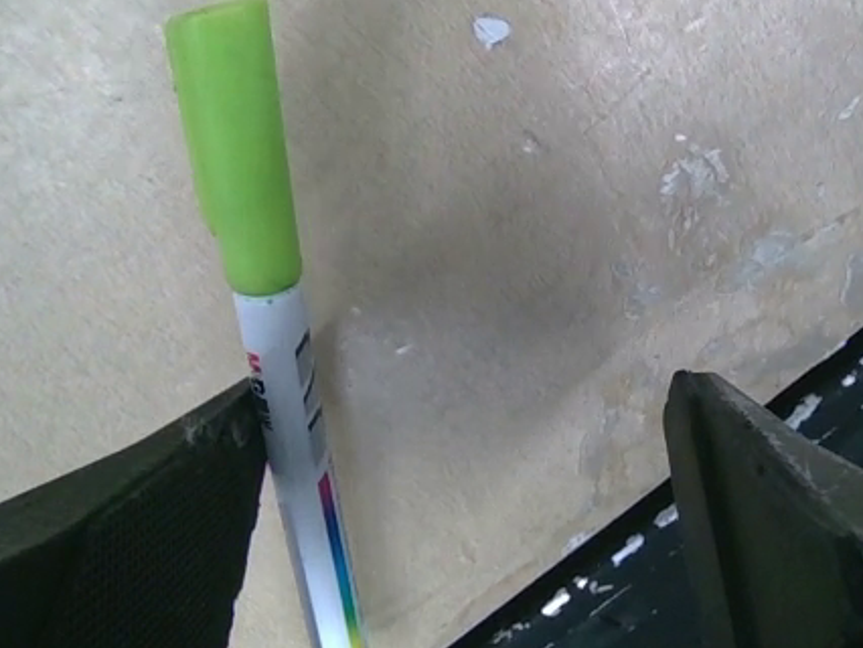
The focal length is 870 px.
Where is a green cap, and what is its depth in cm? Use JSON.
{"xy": [217, 35], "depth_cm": 10.8}
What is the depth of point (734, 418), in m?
0.126
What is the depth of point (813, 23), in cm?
15.2
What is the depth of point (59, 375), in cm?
15.6
